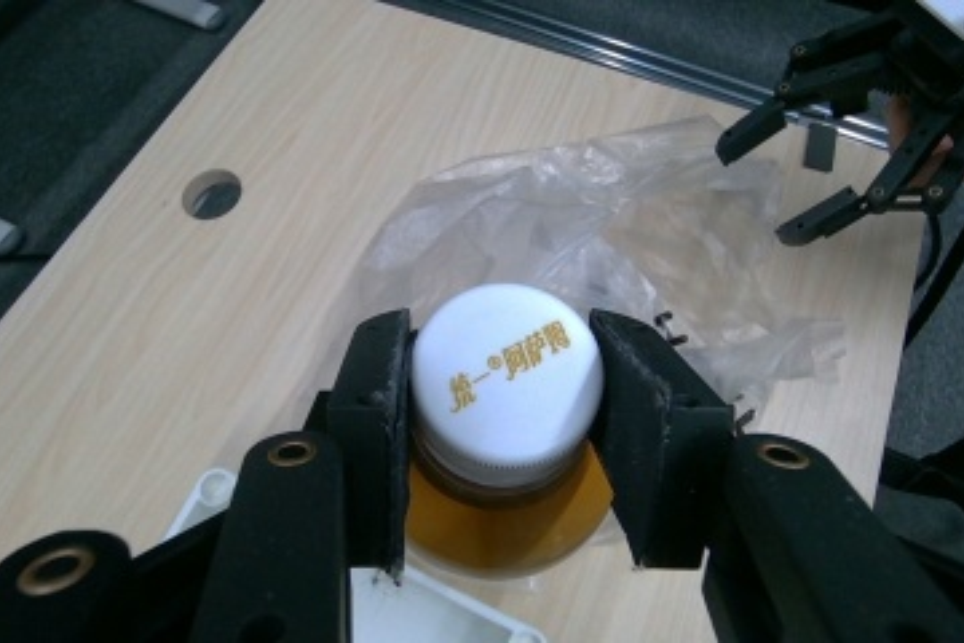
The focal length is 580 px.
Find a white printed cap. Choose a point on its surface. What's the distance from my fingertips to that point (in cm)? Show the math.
Where the fingertips would meet: pixel (499, 360), depth ≈ 11.4 cm
White printed cap: pixel (507, 371), depth ≈ 9.2 cm
Forward = object depth - fingertip depth = 9.2 - 11.4 = -2.2 cm
Right of the fingertips ≈ -0.1 cm
Down from the fingertips ≈ 0.0 cm
Total distance = √(forward² + right² + down²) = √((-2.2)² + (-0.1)² + 0.0²) = 2.2 cm
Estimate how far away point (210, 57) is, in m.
1.458
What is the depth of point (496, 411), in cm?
8.9
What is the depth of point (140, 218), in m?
0.467
